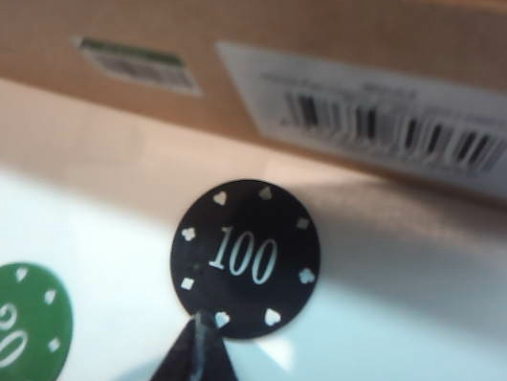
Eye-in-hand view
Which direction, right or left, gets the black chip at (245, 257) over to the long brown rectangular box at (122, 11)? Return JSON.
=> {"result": "left"}
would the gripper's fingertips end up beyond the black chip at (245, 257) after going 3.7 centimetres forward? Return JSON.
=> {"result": true}
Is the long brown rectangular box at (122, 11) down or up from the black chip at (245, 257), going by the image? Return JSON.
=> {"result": "up"}
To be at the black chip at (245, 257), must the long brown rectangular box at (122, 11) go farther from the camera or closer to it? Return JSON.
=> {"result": "farther"}
